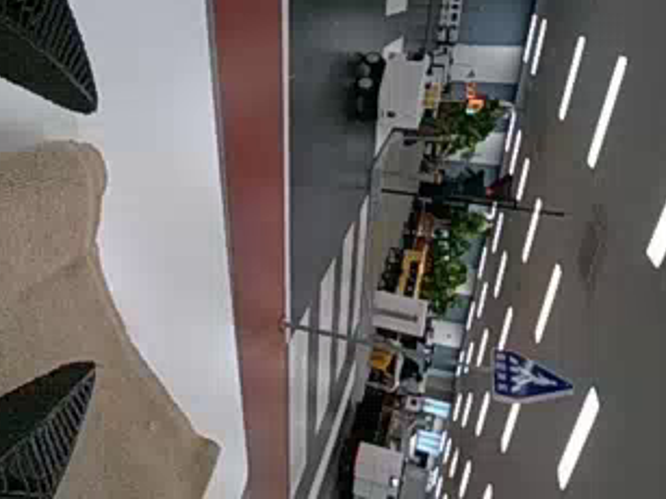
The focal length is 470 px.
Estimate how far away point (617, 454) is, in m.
3.762
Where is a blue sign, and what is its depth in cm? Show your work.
Pixel: (528, 385)
Edges: (493, 375), (568, 383)
Size in pixels = √((568 − 493)² + (383 − 375)²) = 75 px
Real size ≈ 45.3 cm
Distance = focal length × real size / size in pixels = 470 × 45.3 / 75 = 283.9 cm
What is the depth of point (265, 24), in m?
2.648
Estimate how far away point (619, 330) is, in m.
4.110
